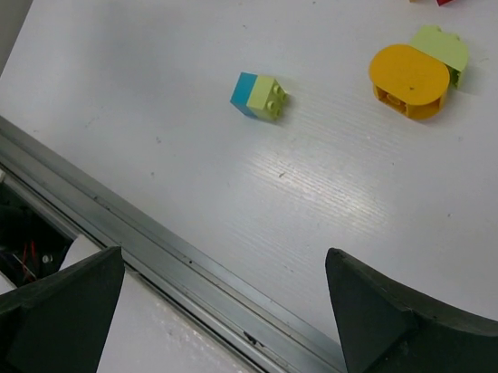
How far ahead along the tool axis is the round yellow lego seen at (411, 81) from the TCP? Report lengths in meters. 0.174 meters
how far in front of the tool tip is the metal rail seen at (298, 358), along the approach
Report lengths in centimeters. 2.2 centimeters
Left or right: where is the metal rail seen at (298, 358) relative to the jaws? Right
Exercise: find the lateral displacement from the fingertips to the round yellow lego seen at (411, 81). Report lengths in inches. Right 5.5 inches
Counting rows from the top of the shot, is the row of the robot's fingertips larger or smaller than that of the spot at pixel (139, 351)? Smaller
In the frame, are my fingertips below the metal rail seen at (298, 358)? No
